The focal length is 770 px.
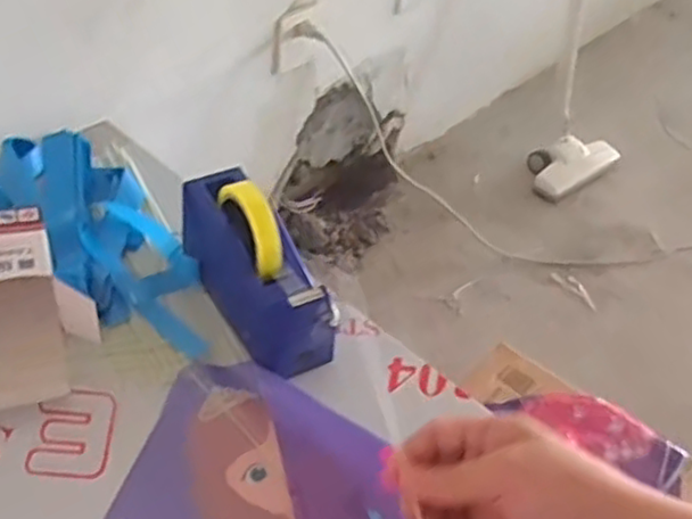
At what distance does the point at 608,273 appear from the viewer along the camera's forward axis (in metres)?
1.552

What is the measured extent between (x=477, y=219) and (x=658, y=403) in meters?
0.525

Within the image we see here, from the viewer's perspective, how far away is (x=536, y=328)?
1.439 metres

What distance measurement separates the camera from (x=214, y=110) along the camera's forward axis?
1.147 metres

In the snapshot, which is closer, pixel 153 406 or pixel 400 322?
pixel 153 406

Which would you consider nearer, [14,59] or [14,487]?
[14,487]

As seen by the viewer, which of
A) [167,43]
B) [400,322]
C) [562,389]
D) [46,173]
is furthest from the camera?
[400,322]

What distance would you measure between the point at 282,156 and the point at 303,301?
0.743 metres

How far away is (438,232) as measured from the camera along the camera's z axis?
61.50 inches

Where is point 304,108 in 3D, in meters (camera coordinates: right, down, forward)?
(-0.075, -0.252, 1.351)

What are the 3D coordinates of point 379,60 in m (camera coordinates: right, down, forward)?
(0.054, -0.348, 1.444)

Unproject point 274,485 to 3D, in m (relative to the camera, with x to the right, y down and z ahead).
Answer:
(-0.059, 0.189, 0.620)

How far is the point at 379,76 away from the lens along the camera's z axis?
1.475 m

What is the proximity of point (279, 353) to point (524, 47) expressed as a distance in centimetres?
113.9

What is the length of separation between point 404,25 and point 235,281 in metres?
0.847

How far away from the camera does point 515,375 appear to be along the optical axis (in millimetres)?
1154

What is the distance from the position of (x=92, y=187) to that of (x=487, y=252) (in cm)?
89.1

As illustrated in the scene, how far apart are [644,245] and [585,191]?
0.604 ft

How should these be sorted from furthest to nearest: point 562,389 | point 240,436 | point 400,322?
point 400,322 > point 562,389 > point 240,436

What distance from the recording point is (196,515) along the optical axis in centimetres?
58.7

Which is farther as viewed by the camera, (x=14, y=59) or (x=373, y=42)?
(x=373, y=42)

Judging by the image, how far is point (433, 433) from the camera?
437mm

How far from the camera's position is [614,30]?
5.369 ft
